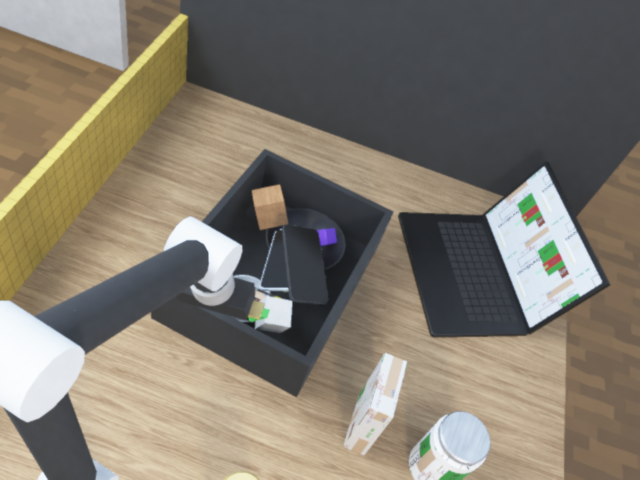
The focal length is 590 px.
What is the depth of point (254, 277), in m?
1.14
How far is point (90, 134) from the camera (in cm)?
110.8
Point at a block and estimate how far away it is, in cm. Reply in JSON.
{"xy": [269, 207], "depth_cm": 115.7}
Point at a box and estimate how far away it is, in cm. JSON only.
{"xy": [375, 404], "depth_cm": 87.5}
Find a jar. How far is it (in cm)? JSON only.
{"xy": [450, 448], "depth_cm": 87.7}
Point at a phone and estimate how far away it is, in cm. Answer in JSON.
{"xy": [304, 265], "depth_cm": 108.3}
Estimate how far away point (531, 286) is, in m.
1.23
